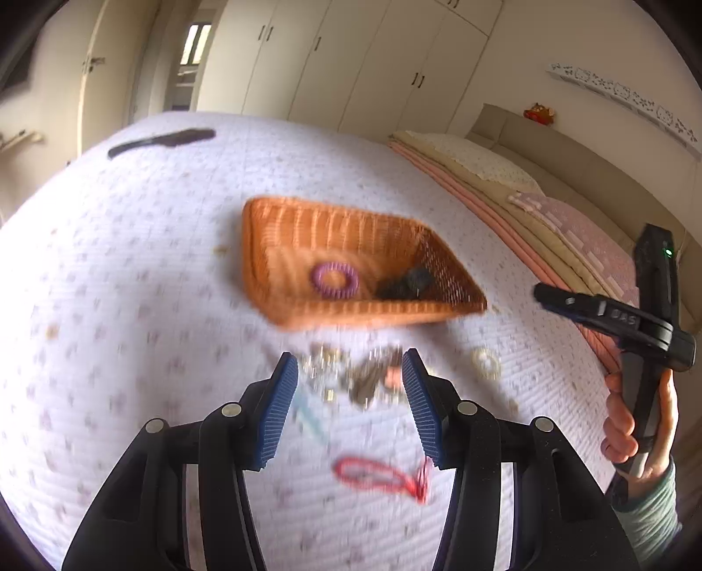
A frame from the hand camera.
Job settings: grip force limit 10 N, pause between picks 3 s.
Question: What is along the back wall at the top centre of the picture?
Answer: White cupboards with dark handles

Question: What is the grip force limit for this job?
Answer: 10 N

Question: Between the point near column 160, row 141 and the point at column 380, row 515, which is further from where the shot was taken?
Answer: The point near column 160, row 141.

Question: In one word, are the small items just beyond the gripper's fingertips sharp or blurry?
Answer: Blurry

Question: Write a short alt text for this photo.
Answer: A robot gripper faces a basket and small items on a bed, while a hand holds another device at the right.

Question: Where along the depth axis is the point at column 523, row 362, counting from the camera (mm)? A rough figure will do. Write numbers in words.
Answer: Three hundred fifty-four millimetres.

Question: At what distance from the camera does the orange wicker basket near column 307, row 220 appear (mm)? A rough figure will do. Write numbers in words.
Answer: Three hundred forty-four millimetres.

